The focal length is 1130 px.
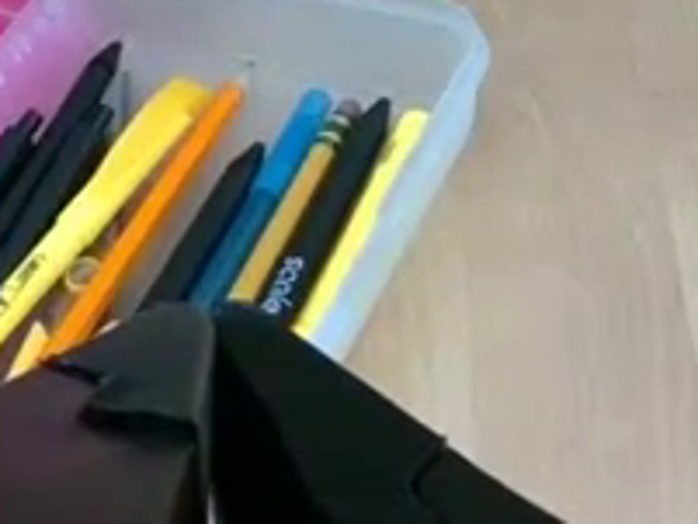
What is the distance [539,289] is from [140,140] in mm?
112

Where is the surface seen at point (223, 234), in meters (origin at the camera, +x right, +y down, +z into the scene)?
(-0.033, -0.007, 0.296)

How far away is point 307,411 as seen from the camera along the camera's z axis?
0.084m

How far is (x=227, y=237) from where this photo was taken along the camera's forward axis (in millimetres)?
293

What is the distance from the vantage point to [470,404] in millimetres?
271

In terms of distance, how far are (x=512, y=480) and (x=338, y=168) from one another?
9.1 centimetres

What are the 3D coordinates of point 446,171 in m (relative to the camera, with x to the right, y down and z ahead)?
(0.024, -0.024, 0.309)

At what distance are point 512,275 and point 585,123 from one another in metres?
0.054

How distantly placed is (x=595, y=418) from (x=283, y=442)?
194mm

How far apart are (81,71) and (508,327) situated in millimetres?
150

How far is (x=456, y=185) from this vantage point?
0.311 metres

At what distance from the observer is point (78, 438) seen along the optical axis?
0.066 metres

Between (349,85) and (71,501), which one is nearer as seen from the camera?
(71,501)

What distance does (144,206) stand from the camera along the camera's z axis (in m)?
0.302

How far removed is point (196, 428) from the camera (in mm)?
76

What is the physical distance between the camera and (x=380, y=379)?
10.92 inches

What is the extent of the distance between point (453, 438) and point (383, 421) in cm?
18.5

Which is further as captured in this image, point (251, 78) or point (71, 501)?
point (251, 78)

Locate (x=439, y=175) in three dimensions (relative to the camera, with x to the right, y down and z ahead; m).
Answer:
(0.021, -0.023, 0.301)

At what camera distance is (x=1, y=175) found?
0.311 metres
